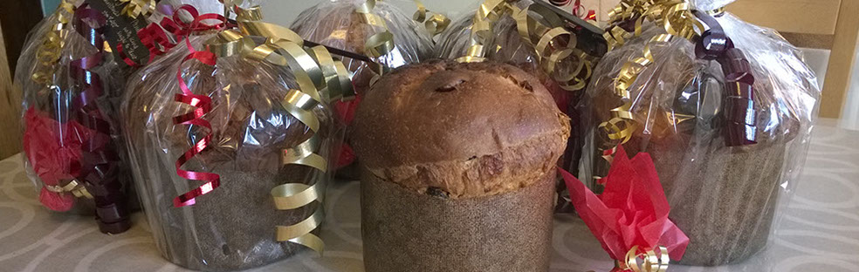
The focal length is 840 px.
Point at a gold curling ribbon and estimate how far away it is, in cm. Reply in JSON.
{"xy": [295, 103], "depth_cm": 76.6}
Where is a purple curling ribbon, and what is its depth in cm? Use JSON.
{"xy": [733, 82], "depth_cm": 74.9}
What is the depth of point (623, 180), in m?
0.767
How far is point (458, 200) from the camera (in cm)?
72.9
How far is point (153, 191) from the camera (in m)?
0.834
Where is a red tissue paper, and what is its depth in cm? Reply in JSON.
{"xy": [628, 208], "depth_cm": 76.6}
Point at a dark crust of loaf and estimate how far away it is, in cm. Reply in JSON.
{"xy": [460, 129], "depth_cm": 70.0}
